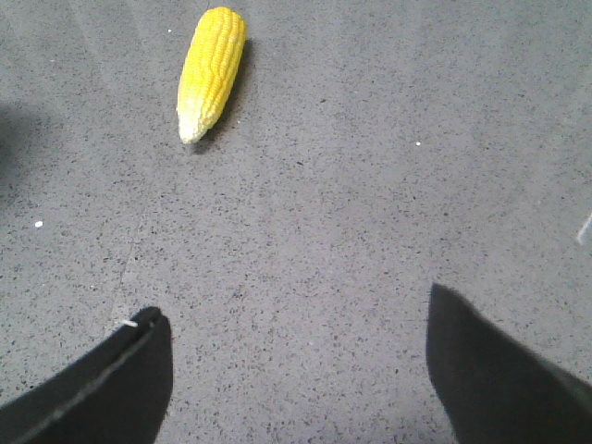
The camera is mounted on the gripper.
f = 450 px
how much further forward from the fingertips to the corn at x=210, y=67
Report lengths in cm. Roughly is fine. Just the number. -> 34
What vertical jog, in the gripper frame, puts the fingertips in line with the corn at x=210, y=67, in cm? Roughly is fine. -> 5 up
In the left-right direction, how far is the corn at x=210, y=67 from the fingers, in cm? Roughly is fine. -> 8 left
